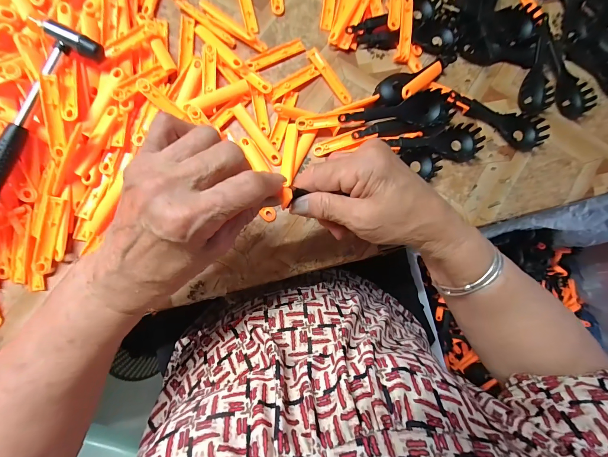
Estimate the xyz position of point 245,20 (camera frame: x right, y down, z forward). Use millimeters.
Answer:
(-69, -242, 333)

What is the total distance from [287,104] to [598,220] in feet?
2.46

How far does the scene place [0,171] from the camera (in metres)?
0.26

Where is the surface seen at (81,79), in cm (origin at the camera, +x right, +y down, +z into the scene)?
(-22.0, -14.7, 28.2)

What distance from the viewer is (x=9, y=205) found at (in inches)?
10.70

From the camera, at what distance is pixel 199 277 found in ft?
0.99

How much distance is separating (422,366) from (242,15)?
40.8 centimetres

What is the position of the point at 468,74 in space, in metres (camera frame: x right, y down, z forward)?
(0.207, -0.193, 0.358)

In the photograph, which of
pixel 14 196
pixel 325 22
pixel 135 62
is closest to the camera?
pixel 14 196

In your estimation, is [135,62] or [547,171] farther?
[547,171]

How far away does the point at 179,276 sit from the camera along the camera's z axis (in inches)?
7.09

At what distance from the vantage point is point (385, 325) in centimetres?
29.4

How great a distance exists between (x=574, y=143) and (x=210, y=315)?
0.54 metres

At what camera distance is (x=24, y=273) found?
28.1 cm

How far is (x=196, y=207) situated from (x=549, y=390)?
1.012 feet

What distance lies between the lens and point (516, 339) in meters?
0.24

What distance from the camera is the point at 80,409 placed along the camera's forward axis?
21.2 cm

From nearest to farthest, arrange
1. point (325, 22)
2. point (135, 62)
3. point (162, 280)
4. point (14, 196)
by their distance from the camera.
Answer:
point (162, 280) < point (14, 196) < point (135, 62) < point (325, 22)

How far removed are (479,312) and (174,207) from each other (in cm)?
25.6

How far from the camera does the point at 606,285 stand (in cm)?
88.6

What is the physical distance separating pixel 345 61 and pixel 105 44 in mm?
259

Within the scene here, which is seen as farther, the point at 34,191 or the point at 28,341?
the point at 34,191

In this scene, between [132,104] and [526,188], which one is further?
[526,188]
